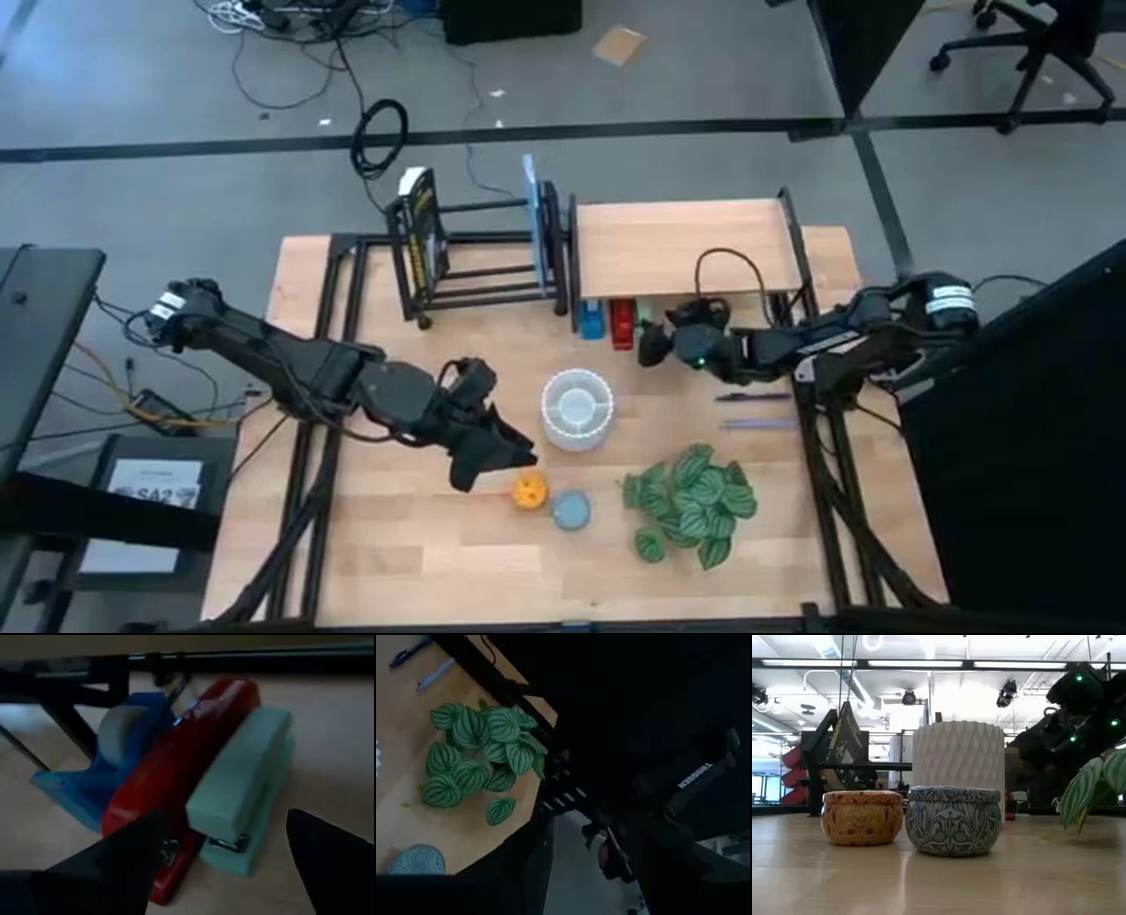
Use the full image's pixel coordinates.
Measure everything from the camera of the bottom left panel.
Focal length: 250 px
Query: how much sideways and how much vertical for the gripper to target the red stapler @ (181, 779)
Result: left 0.020 meters / up 0.002 meters
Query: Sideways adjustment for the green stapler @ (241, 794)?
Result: right 0.011 meters
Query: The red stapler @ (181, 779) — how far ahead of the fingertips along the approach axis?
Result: 0.043 meters
